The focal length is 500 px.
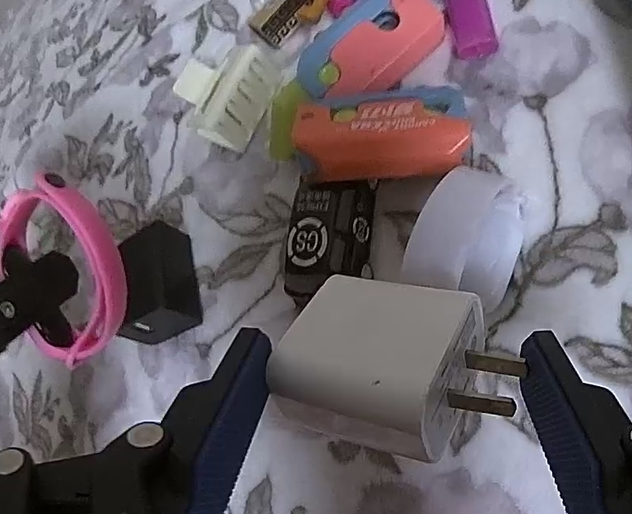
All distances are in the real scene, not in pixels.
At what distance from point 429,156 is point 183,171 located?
0.159 metres

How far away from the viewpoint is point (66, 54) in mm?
444

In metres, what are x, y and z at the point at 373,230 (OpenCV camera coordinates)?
(0.024, -0.011, 0.209)

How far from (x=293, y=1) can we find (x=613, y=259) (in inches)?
8.45

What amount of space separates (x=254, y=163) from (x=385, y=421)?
0.180 meters

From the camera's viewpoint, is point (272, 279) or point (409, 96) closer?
point (409, 96)

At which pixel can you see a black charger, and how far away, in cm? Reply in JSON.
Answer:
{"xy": [160, 283], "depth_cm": 22.9}

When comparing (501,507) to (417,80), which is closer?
(501,507)

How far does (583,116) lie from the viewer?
0.570ft

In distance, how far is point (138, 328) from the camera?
236 millimetres

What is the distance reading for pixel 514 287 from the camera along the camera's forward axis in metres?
0.174

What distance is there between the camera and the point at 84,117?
0.358 m

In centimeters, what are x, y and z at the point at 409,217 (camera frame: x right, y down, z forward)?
(3.8, -1.6, 20.3)

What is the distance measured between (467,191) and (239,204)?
0.135 meters

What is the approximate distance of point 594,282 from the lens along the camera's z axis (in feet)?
0.519

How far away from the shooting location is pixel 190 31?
0.318 meters

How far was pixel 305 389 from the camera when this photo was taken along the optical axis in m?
0.110

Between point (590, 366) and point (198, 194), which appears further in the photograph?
point (198, 194)

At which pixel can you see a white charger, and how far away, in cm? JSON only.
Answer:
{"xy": [374, 385], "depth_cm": 10.4}
